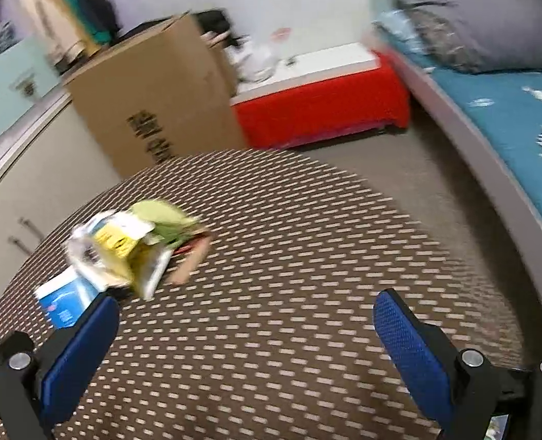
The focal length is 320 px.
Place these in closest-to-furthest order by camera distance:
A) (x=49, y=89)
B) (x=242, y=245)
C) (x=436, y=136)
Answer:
(x=242, y=245) < (x=49, y=89) < (x=436, y=136)

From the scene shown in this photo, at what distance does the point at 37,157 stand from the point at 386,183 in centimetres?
128.0

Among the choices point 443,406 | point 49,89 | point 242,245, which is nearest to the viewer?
point 443,406

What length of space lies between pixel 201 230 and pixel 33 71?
1.06 metres

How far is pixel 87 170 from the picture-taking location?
0.98 m

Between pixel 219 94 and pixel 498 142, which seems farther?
pixel 219 94

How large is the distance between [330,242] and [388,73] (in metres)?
1.24

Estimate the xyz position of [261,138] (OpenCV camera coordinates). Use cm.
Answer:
(-4.3, -37.7, 143.3)

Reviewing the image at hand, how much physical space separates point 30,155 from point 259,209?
83.3 centimetres

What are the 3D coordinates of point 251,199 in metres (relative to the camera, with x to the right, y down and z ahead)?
(-0.020, -0.021, 0.323)

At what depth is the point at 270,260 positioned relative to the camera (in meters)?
0.27

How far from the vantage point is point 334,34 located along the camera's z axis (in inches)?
54.85

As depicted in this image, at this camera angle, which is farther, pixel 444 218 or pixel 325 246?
pixel 444 218

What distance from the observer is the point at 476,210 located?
1.01m

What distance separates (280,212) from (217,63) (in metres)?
1.11

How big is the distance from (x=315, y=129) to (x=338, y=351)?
1321 millimetres

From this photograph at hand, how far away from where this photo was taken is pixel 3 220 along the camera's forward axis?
2.012ft

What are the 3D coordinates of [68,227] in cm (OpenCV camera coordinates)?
(-29.8, 1.4, 40.0)

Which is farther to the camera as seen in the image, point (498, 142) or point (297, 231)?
point (498, 142)

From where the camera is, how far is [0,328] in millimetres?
294

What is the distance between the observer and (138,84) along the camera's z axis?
34.63 inches

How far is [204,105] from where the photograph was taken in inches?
38.20

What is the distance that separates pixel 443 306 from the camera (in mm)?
191
